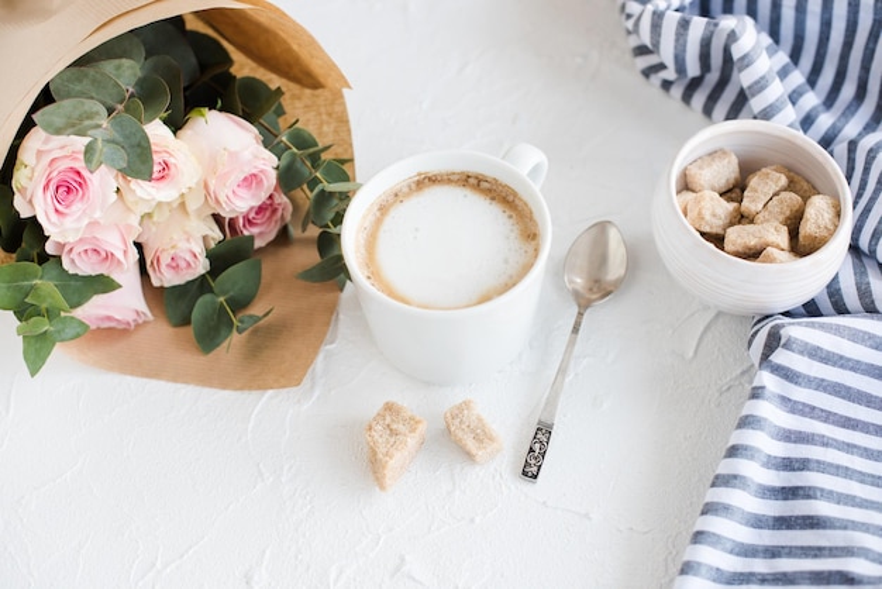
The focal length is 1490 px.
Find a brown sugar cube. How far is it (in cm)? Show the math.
Position in the image: (393, 443)
Endpoints: (382, 489), (400, 405)
Apparent span = √((400 − 382)² + (489 − 405)²) = 86 px
Real span ≈ 3.6 cm
Distance = focal length × real span / apparent span = 1490 × 3.6 / 86 = 62.4 cm
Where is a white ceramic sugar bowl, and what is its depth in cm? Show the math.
Position in the image: (734, 271)
Endpoints: (727, 312), (775, 124)
Apparent span = √((775 − 727)² + (312 − 124)²) = 194 px
Real span ≈ 8.1 cm
Distance = focal length × real span / apparent span = 1490 × 8.1 / 194 = 62.2 cm
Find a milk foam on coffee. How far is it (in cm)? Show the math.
Position in the image: (448, 240)
Endpoints: (359, 248), (538, 231)
Apparent span = √((538 − 359)² + (248 − 231)²) = 180 px
Real span ≈ 7.6 cm
Distance = focal length × real span / apparent span = 1490 × 7.6 / 180 = 62.9 cm
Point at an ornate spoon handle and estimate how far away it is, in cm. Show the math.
Position in the image: (550, 409)
Endpoints: (527, 479), (582, 309)
Apparent span = √((582 − 527)² + (479 − 309)²) = 179 px
Real span ≈ 7.5 cm
Distance = focal length × real span / apparent span = 1490 × 7.5 / 179 = 62.4 cm
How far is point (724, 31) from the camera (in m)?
0.684
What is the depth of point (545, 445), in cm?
61.8
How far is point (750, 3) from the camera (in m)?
0.708
